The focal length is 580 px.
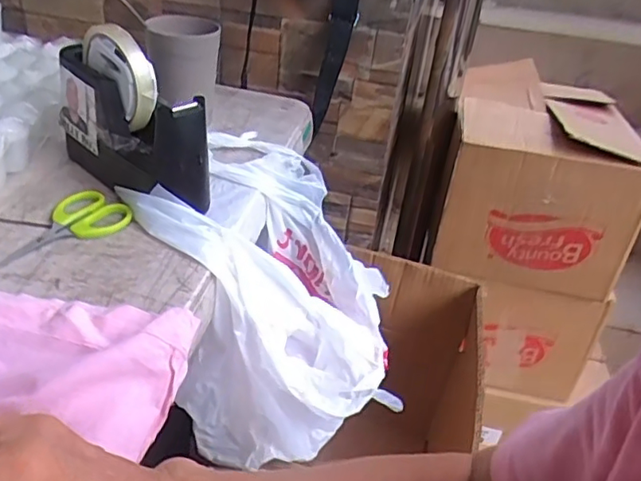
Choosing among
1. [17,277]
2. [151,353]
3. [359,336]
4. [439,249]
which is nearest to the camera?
[151,353]

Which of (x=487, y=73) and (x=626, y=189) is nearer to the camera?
(x=626, y=189)

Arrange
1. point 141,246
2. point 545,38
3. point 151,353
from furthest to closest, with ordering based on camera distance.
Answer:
point 545,38 > point 141,246 > point 151,353

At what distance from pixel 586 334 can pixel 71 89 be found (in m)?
0.80

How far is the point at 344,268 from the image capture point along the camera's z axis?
580mm

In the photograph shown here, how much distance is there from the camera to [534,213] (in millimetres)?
808

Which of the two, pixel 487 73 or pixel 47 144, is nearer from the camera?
pixel 47 144

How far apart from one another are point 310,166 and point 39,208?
275 millimetres

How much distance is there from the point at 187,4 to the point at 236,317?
574 millimetres

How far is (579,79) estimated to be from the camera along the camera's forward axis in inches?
53.34

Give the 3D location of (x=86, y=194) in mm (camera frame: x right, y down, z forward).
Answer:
(-210, -41, 511)

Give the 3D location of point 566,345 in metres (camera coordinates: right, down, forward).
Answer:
(0.381, 0.163, 0.931)

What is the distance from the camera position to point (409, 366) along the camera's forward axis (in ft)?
2.90

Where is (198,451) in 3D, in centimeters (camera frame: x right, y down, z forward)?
(-10.8, 18.8, 51.2)

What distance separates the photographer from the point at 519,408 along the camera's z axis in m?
1.00

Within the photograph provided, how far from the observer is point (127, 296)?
1.372 feet

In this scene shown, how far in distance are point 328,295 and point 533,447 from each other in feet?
1.05

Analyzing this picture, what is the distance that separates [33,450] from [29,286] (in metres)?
0.23

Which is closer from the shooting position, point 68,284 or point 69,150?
point 68,284

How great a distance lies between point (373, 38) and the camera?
2.592 feet

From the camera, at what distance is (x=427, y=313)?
0.81m

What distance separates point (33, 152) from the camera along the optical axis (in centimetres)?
55.6

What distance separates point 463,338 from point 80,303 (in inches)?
22.79
